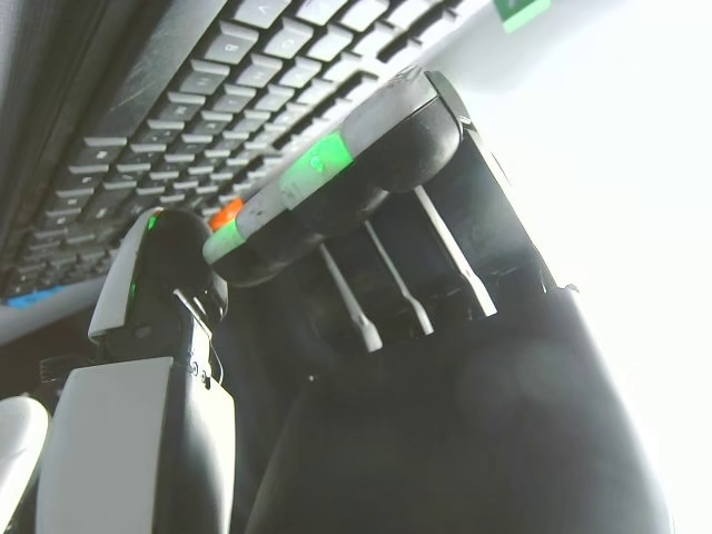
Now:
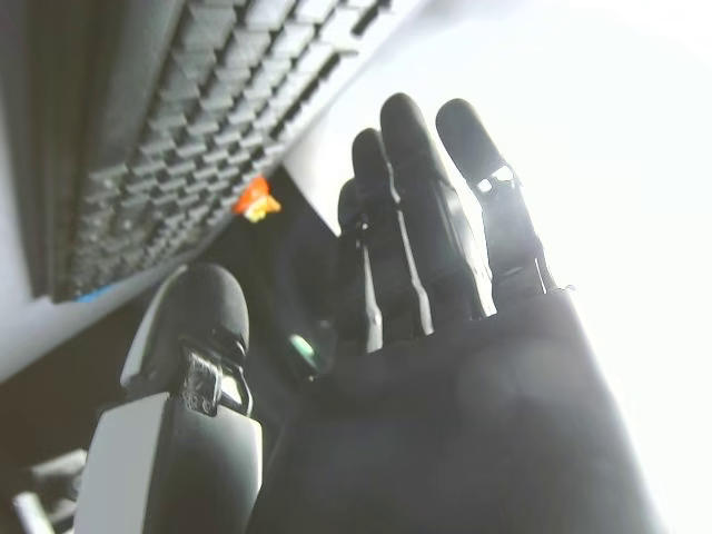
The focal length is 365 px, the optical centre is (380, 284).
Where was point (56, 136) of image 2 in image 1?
[66, 84]
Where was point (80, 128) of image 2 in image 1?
[96, 82]
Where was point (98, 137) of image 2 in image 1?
[113, 95]
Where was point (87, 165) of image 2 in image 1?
[88, 127]
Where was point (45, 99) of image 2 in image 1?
[69, 39]
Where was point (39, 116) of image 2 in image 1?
[54, 58]
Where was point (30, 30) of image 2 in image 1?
out of view
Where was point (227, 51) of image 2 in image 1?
[270, 36]
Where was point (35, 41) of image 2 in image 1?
out of view
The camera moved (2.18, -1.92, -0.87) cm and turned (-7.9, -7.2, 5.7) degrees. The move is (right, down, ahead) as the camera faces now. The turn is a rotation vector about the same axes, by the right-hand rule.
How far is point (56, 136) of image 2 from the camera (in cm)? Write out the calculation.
Match in image 1: (66, 84)
Lens distortion: small
With the camera's turn undone = (66, 84) rotated by (7.9, 7.2, -5.7) degrees = (98, 68)
Shift in y = 68 - 136 = -68 px
Pixels from centre = 68 - 284 = -216 px
Depth = (focal length * move down - pixels from centre * move ahead) / shift = (365 * (-1.92) - (-216) * (-0.87)) / (-68) = (-700.8 - 187.92) / (-68) = -888.72 / (-68) = 13.1 cm
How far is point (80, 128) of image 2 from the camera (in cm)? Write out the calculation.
Match in image 1: (96, 82)
Lens distortion: small
With the camera's turn undone = (96, 82) rotated by (7.9, 7.2, -5.7) degrees = (124, 61)
Shift in y = 61 - 128 = -67 px
Pixels from centre = 61 - 284 = -223 px
Depth = (focal length * move down - pixels from centre * move ahead) / shift = (365 * (-1.92) - (-223) * (-0.87)) / (-67) = (-700.8 - 194.01) / (-67) = -894.81 / (-67) = 13.4 cm
